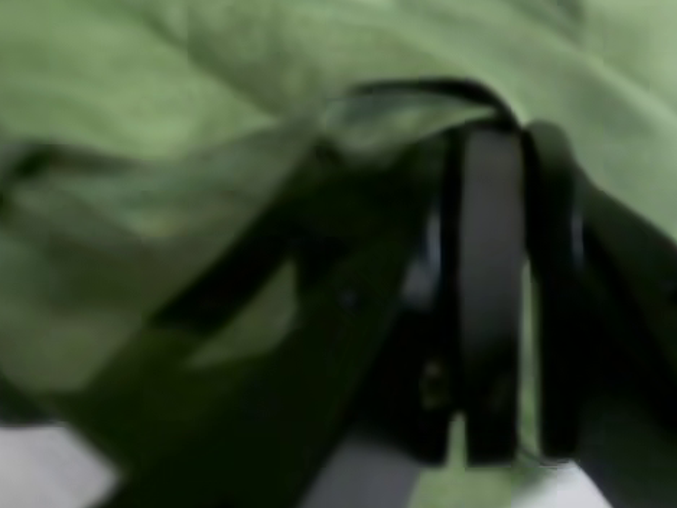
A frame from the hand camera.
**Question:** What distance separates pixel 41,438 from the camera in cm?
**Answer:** Roughly 14.0 cm from the viewpoint.

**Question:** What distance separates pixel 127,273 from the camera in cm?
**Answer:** 13.3 cm or so.

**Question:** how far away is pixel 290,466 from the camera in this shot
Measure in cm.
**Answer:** It's about 6.4 cm away.

